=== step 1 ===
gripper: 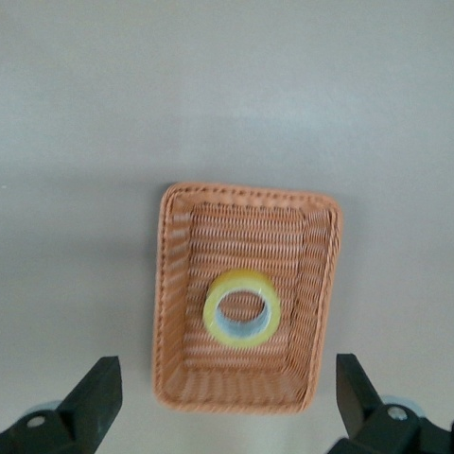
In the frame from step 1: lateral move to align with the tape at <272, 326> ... 1.7 inches right.
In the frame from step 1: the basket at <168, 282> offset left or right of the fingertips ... 4.2 inches left.
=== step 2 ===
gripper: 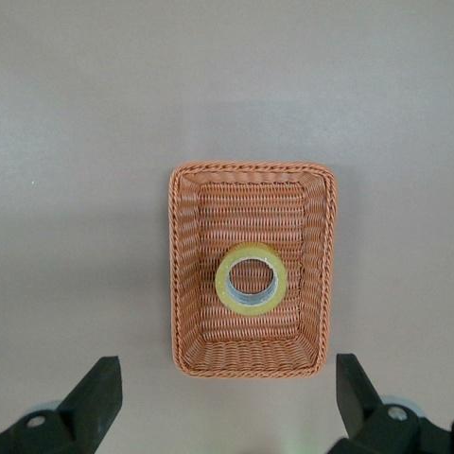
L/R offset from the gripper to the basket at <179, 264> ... 3.9 inches left.
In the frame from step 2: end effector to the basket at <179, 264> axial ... 15.7 inches.
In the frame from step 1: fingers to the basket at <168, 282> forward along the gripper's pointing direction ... 13.7 inches.
